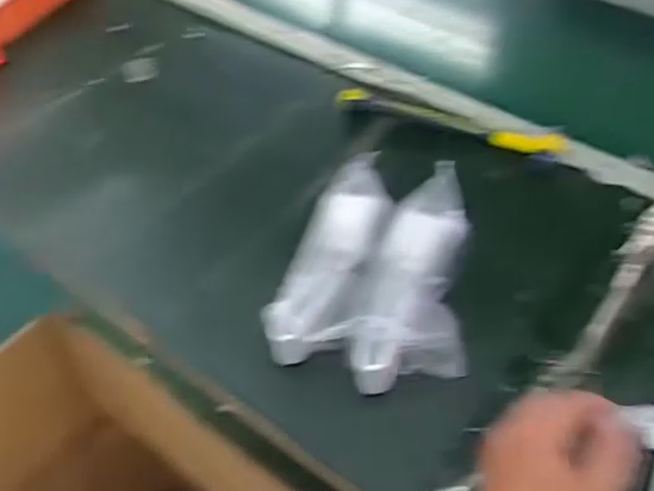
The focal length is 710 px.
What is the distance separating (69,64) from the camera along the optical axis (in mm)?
1062

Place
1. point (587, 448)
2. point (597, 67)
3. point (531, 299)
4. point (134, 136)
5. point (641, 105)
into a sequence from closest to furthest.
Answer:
point (587, 448), point (531, 299), point (134, 136), point (641, 105), point (597, 67)

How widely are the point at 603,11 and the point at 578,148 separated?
2.590 feet

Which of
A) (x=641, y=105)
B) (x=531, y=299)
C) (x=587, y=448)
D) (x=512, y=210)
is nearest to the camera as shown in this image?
(x=587, y=448)

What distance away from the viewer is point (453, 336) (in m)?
0.546

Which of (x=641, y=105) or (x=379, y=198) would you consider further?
(x=641, y=105)

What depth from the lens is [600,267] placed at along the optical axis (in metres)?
0.616

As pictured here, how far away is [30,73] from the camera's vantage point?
1.033 m

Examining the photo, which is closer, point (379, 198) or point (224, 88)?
point (379, 198)

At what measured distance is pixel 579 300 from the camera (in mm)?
607

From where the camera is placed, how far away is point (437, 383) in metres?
0.563

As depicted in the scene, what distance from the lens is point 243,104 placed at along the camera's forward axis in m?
0.914

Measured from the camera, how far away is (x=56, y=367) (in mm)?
771

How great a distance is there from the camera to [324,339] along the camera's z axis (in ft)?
1.808

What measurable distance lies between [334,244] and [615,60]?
3.253 ft

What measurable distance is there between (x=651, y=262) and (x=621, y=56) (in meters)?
0.866

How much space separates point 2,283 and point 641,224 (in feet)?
5.461

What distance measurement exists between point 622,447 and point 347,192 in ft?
0.955

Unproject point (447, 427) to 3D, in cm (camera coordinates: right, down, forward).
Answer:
(9.4, 14.2, 54.8)

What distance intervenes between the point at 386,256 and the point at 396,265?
0.011 metres

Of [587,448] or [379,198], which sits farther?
[379,198]

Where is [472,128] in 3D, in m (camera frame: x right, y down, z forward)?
(0.155, -0.125, 0.748)

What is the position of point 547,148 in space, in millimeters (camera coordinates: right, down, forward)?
(221, -97, 702)
